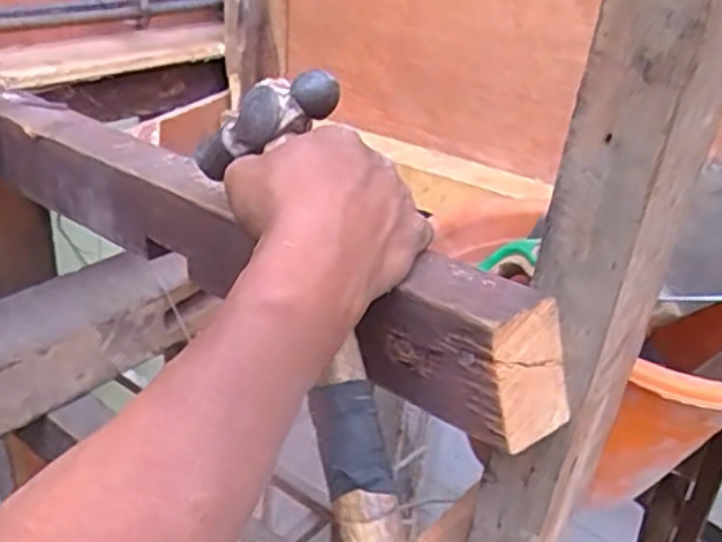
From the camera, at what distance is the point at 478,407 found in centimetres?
36.4

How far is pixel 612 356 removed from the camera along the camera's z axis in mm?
380

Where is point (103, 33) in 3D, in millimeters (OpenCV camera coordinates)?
(-251, -232, 745)

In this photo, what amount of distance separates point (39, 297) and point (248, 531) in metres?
0.358

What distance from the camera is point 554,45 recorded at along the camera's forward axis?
2.086 ft

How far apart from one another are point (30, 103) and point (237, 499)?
1.514ft

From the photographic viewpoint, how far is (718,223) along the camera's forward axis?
47.9cm

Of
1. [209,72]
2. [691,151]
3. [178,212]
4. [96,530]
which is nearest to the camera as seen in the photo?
[96,530]

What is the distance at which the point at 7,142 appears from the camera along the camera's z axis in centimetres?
59.0

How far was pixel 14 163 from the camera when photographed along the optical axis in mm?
592

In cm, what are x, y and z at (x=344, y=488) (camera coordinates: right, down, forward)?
(-0.8, 10.0, 34.7)

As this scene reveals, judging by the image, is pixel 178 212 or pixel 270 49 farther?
pixel 270 49

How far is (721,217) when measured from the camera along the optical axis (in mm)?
478

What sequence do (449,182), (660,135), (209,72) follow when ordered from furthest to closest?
1. (209,72)
2. (449,182)
3. (660,135)

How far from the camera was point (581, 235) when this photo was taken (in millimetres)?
348

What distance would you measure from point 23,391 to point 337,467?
0.469m

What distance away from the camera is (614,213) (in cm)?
33.2

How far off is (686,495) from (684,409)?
31.63 inches

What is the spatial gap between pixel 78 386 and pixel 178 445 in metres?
0.533

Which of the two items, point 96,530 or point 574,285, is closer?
point 96,530

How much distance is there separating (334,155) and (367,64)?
45.8 cm

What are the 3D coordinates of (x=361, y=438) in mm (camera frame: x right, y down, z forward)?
(0, 79, 352)

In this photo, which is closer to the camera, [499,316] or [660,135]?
[660,135]
